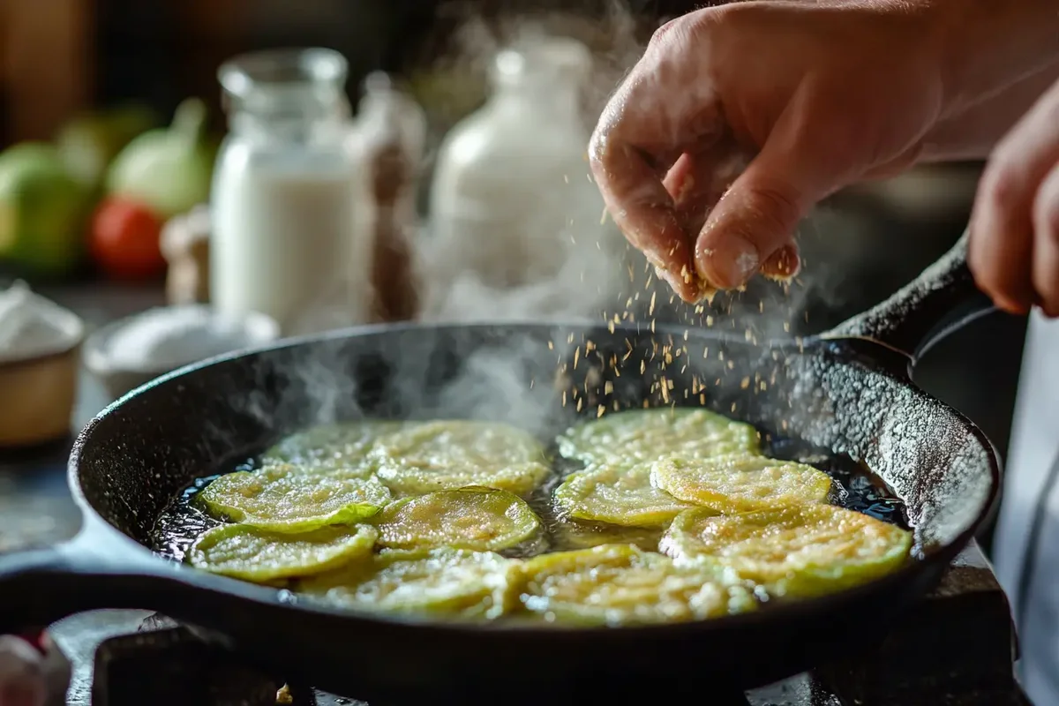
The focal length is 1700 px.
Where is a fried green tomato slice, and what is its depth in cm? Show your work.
Position in the image: (791, 547)
Edge pixels: (660, 543), (907, 552)
Apparent size = √((907 − 660)² + (552 − 543)²) = 247 px
Actual size ≈ 8.5 cm
Distance from the camera = focal length × actual size ÷ apparent size = 1700 × 8.5 ÷ 247 = 58.5 cm
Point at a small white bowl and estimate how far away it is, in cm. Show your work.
Position in the image: (153, 370)
Edge pixels: (85, 365), (277, 323)
Apparent size = √((277 − 85)² + (365 − 323)²) = 197 px
Actual size ≈ 9.4 cm
Distance from the camera = focal length × actual size ÷ apparent size = 1700 × 9.4 ÷ 197 = 81.1 cm
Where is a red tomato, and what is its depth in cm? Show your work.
Position in the image: (126, 240)
Edge pixels: (104, 199), (147, 277)
Apparent size = √((147 − 104)² + (277 − 199)²) = 89 px
Actual size ≈ 5.3 cm
Distance from the camera = focal length × actual size ÷ apparent size = 1700 × 5.3 ÷ 89 = 101.2 cm
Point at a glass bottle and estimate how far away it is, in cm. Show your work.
Position in the image: (286, 192)
Edge pixels: (281, 51), (290, 333)
Apparent size = √((290 − 281)² + (333 − 51)²) = 282 px
Actual size ≈ 14.9 cm
Distance from the camera = focal length × actual size ÷ apparent size = 1700 × 14.9 ÷ 282 = 89.8 cm
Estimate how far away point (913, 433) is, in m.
0.635
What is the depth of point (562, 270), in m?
0.889
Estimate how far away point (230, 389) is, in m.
0.665
